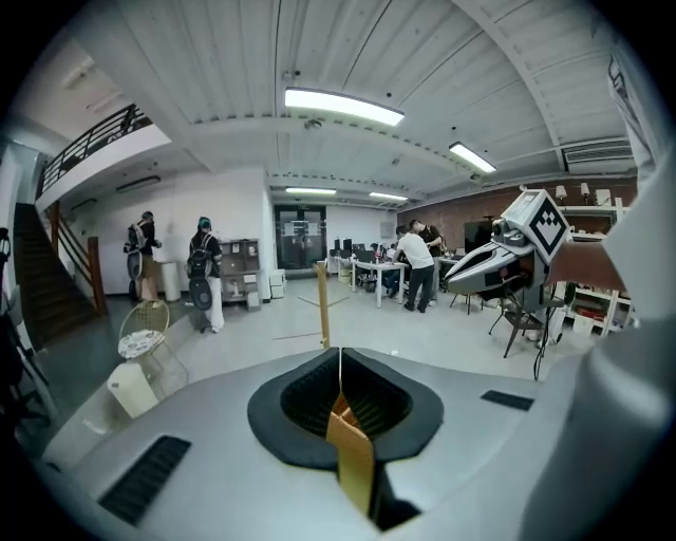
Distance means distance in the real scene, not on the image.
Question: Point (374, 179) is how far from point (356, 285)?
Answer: 3.0m

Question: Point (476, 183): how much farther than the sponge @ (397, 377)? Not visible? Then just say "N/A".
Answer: N/A

